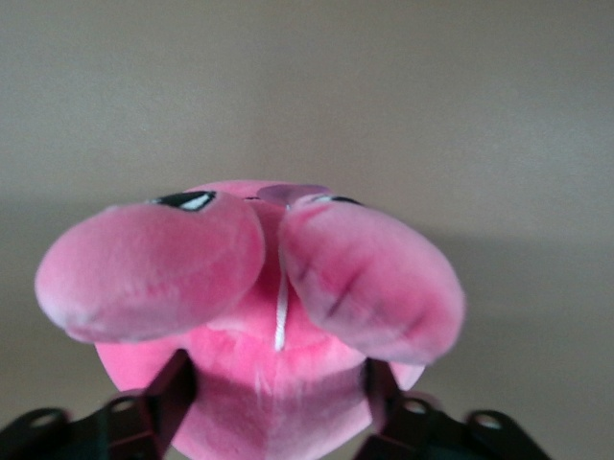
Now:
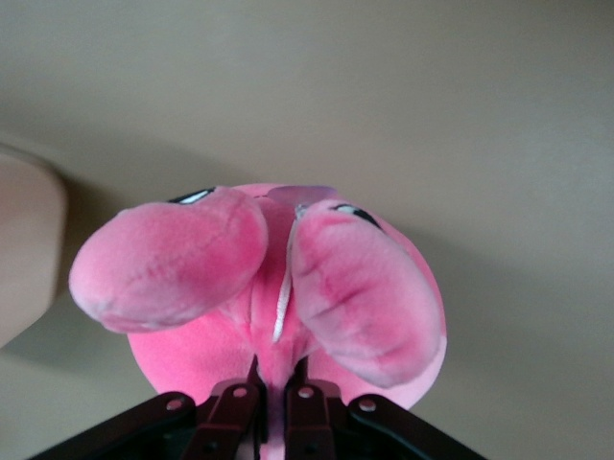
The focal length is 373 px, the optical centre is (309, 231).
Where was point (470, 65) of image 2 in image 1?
[311, 52]
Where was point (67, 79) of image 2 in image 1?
out of view
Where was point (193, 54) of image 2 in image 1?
out of view
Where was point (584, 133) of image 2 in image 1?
[491, 103]
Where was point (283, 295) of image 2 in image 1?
moved
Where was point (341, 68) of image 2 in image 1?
[142, 98]
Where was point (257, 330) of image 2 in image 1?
moved
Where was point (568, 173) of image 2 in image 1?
[489, 160]
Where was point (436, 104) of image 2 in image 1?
[284, 113]
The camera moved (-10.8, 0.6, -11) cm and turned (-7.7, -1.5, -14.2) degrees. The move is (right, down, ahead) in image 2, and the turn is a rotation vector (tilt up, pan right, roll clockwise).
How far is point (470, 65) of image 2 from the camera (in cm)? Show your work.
In image 1: (311, 52)
Lens distortion: small
With the camera's turn undone = (311, 52) rotated by (7.7, 1.5, 14.2) degrees = (375, -6)
Shift in x = 375 − 470 = -95 px
Pixels from centre = 375 − 309 = 66 px
Depth = (focal length × move right − pixels from centre × move ahead) ÷ shift = (373 × (-10.8) − 66 × (-11)) ÷ (-95) = (-4028.4 − (-726)) ÷ (-95) = -3302.4 ÷ (-95) = 34.8 cm
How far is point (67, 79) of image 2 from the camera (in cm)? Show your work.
In image 1: out of view, so can't triangulate
Estimated depth ≈ 36.5 cm
